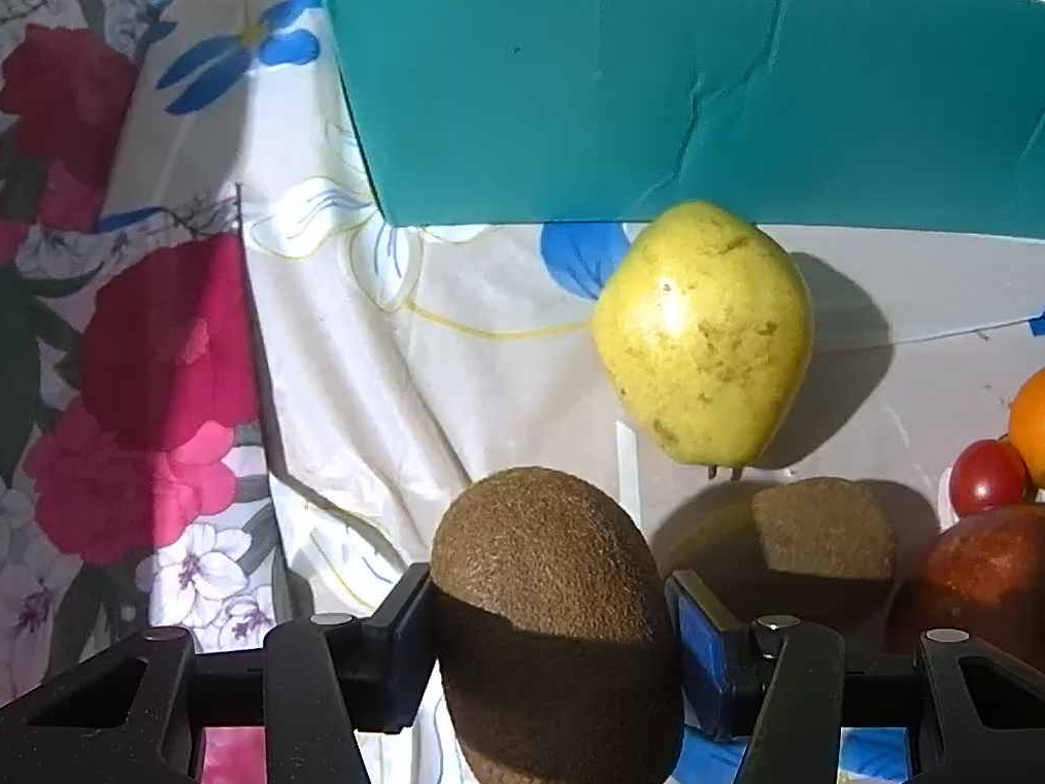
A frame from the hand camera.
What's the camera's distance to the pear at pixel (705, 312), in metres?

0.187 m

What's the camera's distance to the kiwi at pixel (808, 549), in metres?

0.178 m

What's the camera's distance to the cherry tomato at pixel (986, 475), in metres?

0.201 m

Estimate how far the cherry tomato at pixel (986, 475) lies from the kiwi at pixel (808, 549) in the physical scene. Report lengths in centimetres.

7.2 cm

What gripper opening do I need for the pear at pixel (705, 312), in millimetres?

58 mm

